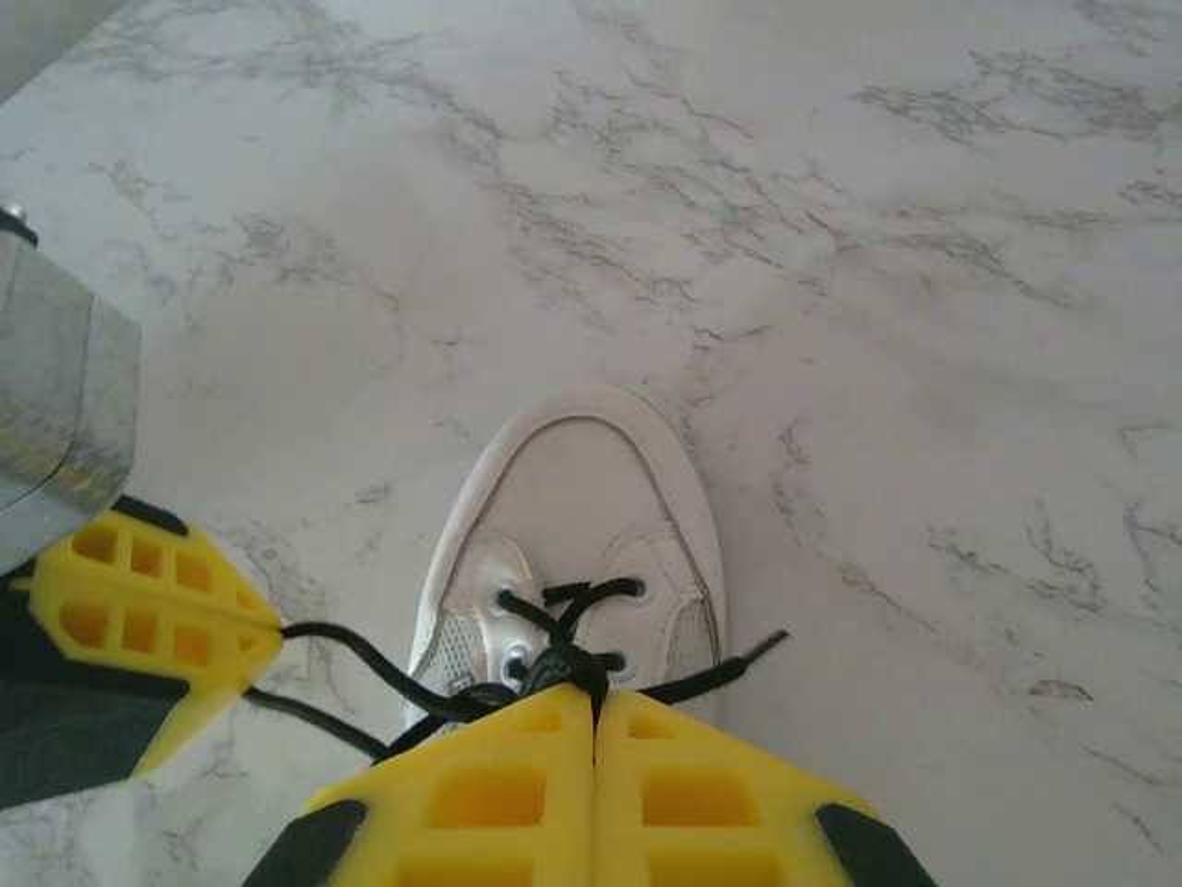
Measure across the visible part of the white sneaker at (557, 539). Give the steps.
True size: about 7.7 cm
Opposite edges: (441, 544), (716, 533)
Apparent size = sqrt((716 - 441)^2 + (544 - 533)^2) = 275 px
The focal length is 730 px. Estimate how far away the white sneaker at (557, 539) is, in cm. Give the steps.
Depth = focal length * true size / apparent size = 730 * 7.7 / 275 = 20.4 cm
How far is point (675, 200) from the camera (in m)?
0.317
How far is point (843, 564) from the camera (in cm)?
22.2
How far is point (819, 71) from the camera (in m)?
0.340
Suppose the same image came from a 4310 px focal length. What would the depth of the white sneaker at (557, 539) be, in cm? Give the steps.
Depth = focal length * true size / apparent size = 4310 * 7.7 / 275 = 120.7 cm
